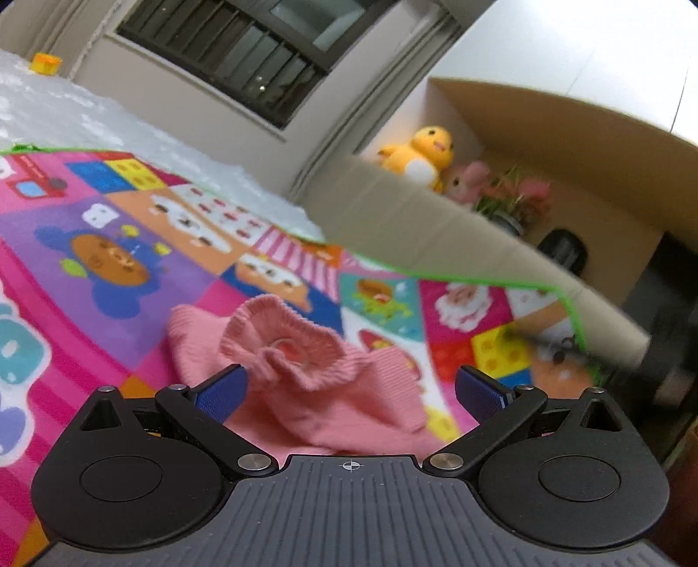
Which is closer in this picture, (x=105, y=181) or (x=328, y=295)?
(x=105, y=181)

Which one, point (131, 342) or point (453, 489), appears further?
point (131, 342)

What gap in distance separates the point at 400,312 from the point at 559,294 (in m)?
0.33

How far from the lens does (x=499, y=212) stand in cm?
85.4

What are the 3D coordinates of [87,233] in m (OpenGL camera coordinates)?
(-0.249, 0.052, -0.228)

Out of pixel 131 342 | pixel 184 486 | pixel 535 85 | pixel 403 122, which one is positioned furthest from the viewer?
pixel 403 122

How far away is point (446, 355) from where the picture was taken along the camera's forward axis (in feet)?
1.94

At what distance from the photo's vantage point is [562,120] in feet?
2.75

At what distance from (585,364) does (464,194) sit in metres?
1.06

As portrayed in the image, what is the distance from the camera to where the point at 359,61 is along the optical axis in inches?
70.26

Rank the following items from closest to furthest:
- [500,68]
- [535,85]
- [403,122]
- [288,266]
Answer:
[288,266] < [535,85] < [500,68] < [403,122]

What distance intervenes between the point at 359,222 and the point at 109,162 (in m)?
0.76

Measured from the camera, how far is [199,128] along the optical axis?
1649 millimetres

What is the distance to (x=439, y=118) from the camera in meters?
1.37

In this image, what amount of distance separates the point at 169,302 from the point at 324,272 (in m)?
0.45

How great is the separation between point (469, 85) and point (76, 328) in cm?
143.8

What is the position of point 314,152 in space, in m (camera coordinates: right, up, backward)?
(-0.241, 0.888, -1.991)

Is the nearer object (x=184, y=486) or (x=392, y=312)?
(x=184, y=486)

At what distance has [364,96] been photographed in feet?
6.07

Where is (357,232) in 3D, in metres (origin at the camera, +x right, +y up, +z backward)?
(0.018, 0.172, -0.997)

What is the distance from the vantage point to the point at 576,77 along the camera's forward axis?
71.7 cm

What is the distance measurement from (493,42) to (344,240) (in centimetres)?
113.1

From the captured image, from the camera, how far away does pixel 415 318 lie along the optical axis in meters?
0.67
